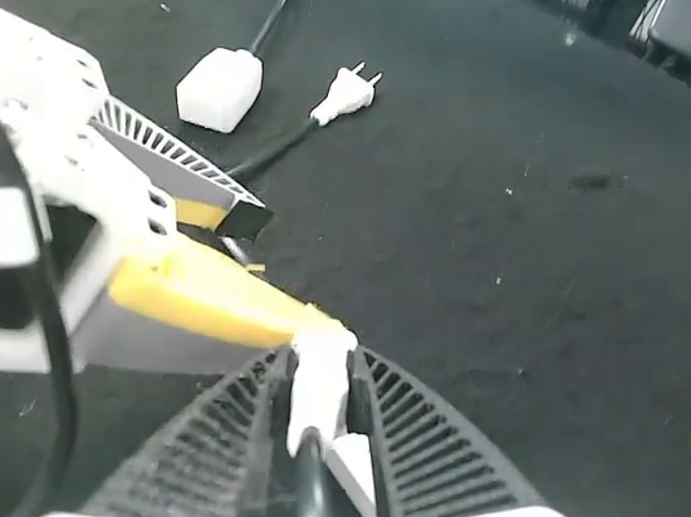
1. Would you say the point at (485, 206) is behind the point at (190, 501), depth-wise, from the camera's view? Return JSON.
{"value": true}
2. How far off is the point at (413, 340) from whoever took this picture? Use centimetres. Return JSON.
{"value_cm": 22.2}
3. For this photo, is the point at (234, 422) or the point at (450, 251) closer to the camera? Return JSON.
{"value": "point at (234, 422)"}
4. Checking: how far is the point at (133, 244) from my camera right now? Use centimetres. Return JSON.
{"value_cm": 11.0}
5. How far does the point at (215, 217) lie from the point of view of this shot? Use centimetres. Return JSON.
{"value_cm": 17.2}
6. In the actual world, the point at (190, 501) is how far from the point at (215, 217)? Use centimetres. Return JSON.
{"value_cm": 10.3}
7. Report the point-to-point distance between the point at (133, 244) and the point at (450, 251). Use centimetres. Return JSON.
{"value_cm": 16.4}
